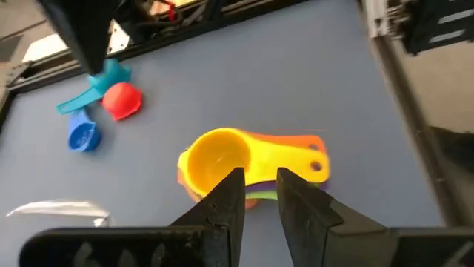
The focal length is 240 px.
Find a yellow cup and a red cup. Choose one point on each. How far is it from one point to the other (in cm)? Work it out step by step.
Yellow cup: at (227, 148), depth ≈ 24.8 cm
Red cup: at (122, 96), depth ≈ 37.7 cm
Offset in the image plane ≈ 18.8 cm
Depth offset = 37.7 - 24.8 = 12.9 cm
Total distance = √(offset in the image plane² + depth offset²) = √(18.8² + 12.9²) = 22.8 cm
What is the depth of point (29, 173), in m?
0.418
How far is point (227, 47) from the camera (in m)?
0.385
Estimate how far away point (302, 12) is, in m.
0.363
